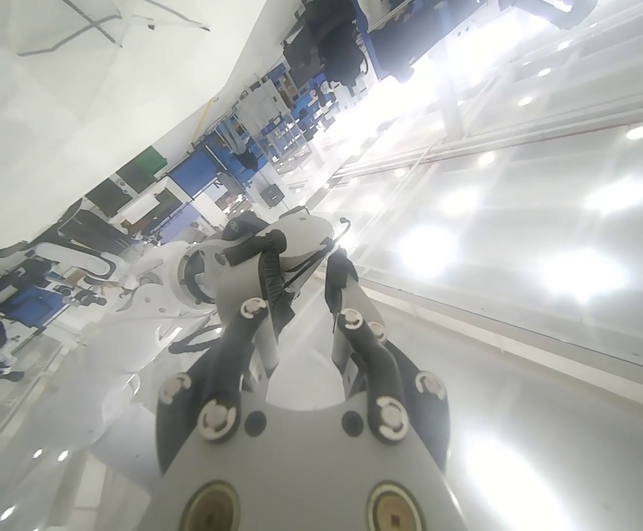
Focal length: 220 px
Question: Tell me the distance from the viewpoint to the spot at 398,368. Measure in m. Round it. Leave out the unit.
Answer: 0.07

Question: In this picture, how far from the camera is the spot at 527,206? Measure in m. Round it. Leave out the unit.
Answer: 2.69

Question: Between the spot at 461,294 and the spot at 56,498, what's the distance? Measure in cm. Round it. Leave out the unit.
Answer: 633

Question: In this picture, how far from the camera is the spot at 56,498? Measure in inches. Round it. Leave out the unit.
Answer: 131

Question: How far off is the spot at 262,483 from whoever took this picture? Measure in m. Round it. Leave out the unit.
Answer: 0.05

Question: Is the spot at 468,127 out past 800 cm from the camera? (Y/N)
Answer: N

